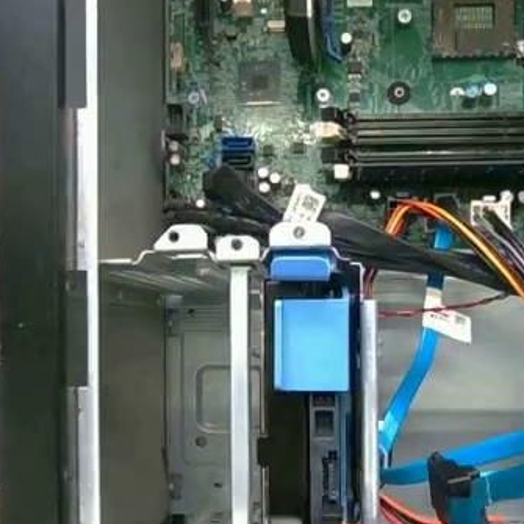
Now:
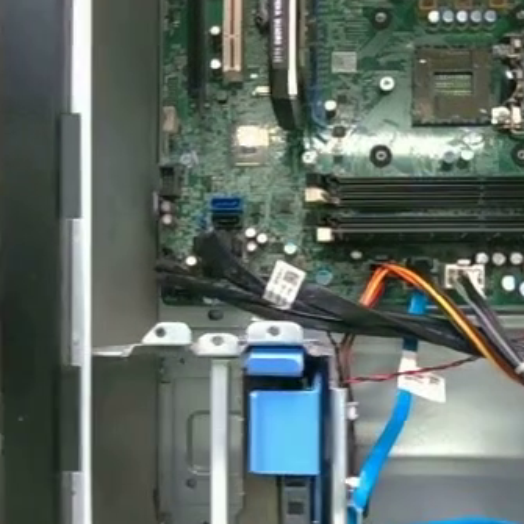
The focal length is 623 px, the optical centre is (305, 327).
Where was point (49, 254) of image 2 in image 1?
[52, 143]
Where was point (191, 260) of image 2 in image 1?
[200, 202]
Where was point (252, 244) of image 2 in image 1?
[265, 185]
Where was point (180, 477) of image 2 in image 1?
[190, 436]
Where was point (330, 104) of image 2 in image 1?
[346, 36]
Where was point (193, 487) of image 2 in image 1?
[203, 446]
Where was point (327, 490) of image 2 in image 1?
[357, 412]
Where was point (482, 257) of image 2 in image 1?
[507, 195]
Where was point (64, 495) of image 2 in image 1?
[70, 412]
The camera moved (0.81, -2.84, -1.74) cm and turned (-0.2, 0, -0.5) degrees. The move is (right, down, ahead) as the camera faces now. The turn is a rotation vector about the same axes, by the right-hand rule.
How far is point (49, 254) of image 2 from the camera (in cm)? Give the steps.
In image 1: (52, 143)
Lens distortion: small
Without the rotation = (52, 143) rotated by (0.2, 0, 0.5) degrees = (53, 138)
Shift in y = 138 - 254 = -116 px
Pixels from centre = 138 - 327 = -189 px
Depth = (focal length * move down - pixels from centre * move ahead) / shift = (623 * (-2.84) - (-189) * (-1.74)) / (-116) = (-1769.32 - 328.86) / (-116) = -2098.18 / (-116) = 18.1 cm
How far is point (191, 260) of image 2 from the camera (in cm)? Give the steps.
In image 1: (200, 202)
Lens distortion: small
Without the rotation = (200, 202) rotated by (0.2, 0, 0.5) degrees = (201, 199)
Shift in y = 199 - 260 = -61 px
Pixels from centre = 199 - 327 = -128 px
Depth = (focal length * move down - pixels from centre * move ahead) / shift = (623 * (-2.84) - (-128) * (-1.74)) / (-61) = (-1769.32 - 222.72) / (-61) = -1992.04 / (-61) = 32.7 cm
